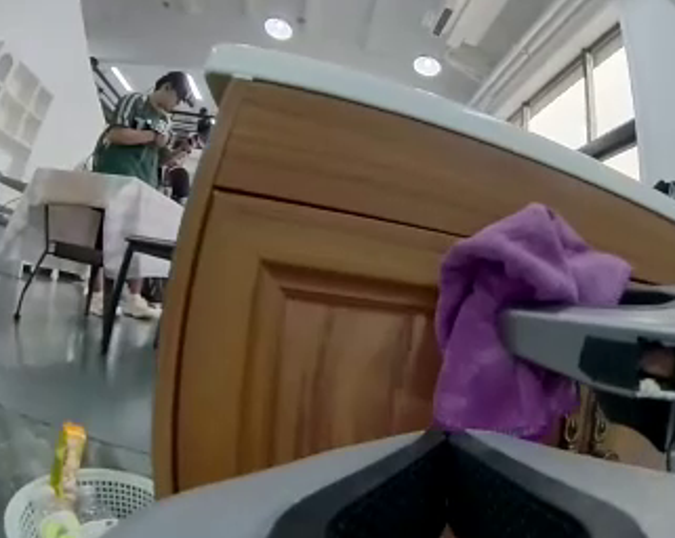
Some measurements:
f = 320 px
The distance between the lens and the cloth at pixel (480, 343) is 15.0 cm.
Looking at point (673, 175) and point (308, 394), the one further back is point (673, 175).
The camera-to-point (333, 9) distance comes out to 463.6 cm.
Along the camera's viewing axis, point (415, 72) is 546.6 cm out.
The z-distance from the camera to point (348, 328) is 18.8 cm.
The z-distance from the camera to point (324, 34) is 525.8 cm.
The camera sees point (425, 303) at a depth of 18.8 cm.
